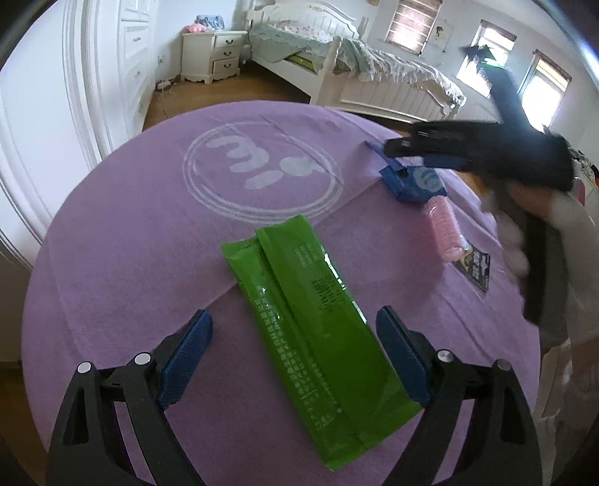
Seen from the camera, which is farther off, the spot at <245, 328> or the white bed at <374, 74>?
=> The white bed at <374, 74>
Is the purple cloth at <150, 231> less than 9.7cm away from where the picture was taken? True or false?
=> False
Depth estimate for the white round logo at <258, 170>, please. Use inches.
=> Approximately 7.8in
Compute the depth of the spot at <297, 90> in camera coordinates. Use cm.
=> Approximately 190.5cm
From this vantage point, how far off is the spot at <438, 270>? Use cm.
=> Approximately 18.2cm
